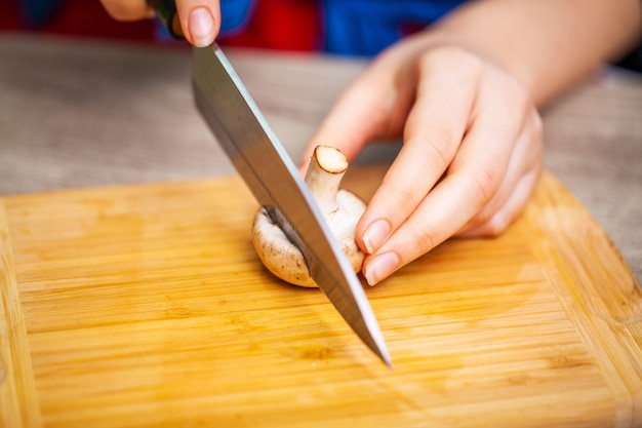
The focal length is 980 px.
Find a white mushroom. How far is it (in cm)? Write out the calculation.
Location: (330, 209)
Edges: (276, 275), (347, 160)
Size in the image = sqrt((347 - 276)**2 + (275 - 160)**2) = 135 px
Real size ~ 5.2 cm
Depth = focal length * real size / size in the image = 980 * 5.2 / 135 = 37.7 cm
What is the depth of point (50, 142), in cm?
49.4
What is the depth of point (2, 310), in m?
0.373
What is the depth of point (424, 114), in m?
0.399
